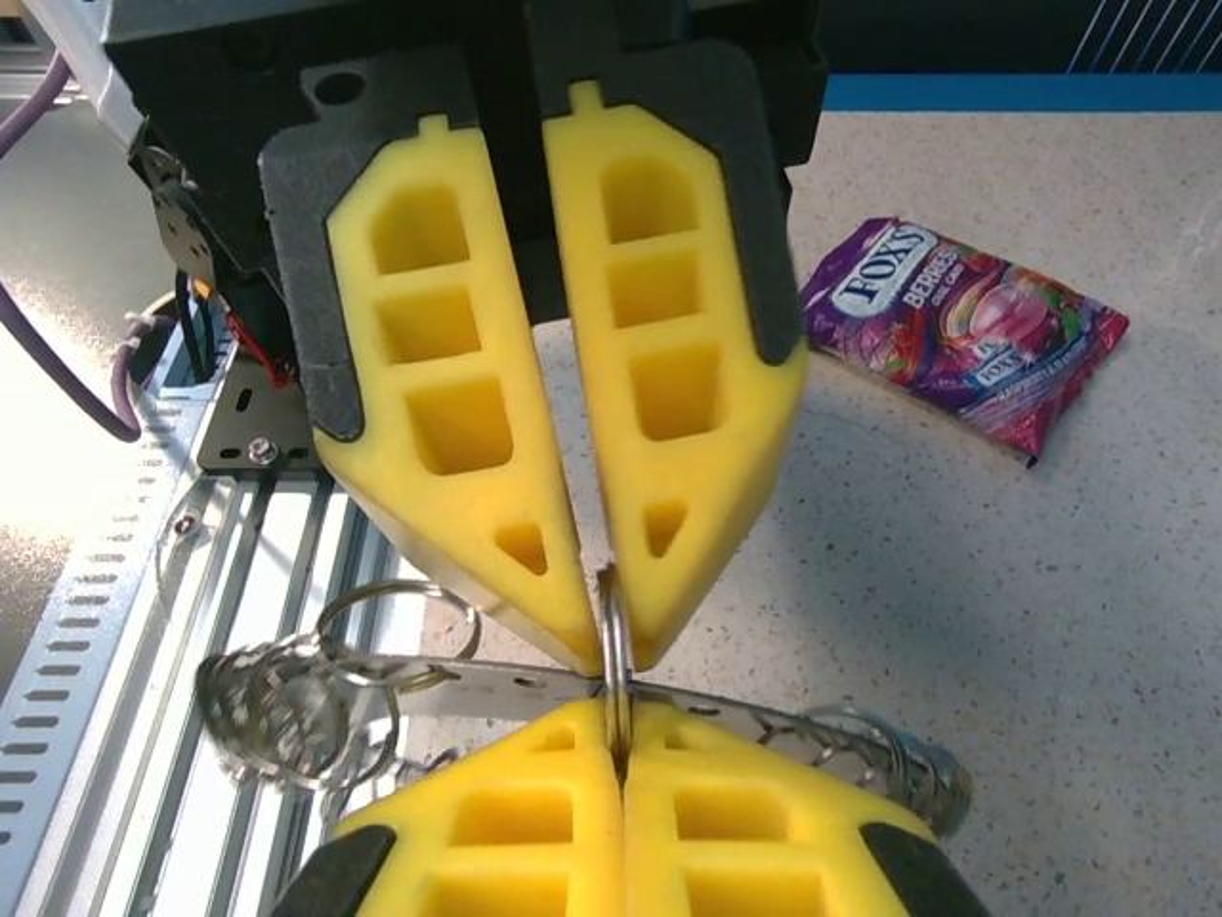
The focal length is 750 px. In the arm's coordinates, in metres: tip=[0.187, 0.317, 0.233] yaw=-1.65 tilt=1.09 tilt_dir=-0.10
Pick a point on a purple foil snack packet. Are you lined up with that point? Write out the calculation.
Purple foil snack packet: pixel (982, 335)
Where the gripper would land if lowered vertically: (604, 915)
Offset right in the image ≈ 0.198 m
Offset up in the image ≈ 0.261 m
Image right, in the arm's axes = (cos(yaw), sin(yaw)) = (cos(-1.65), sin(-1.65)) = (-0.079, -0.997)
Image up, in the arm's axes = (-sin(yaw), cos(yaw)) = (0.997, -0.079)
Move = offset right × image right + offset up × image up = 0.198 × (-0.079, -0.997) + 0.261 × (0.997, -0.079) = (0.245, -0.218) m
Goal = tip + move = (0.187, 0.317) + (0.245, -0.218) = (0.432, 0.099) m
Length of the move = √(0.245² + (-0.218)²) = 0.328 m
Lined up (within 0.02 m)? 0.328 ≥ 0.02, so no
